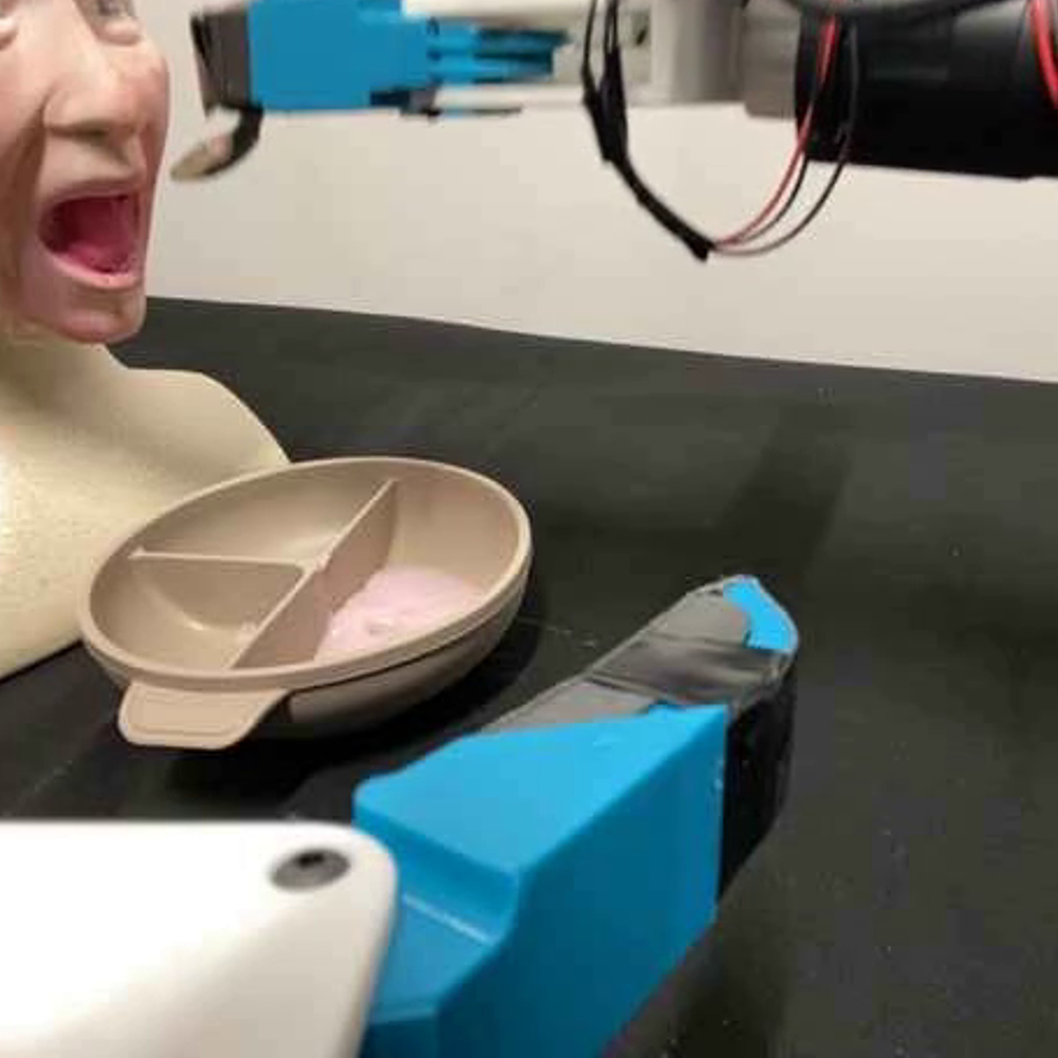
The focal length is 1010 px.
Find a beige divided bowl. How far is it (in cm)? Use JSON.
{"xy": [205, 615], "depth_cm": 41.6}
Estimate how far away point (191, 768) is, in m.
0.365
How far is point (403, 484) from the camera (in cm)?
46.2
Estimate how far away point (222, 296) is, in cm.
79.6
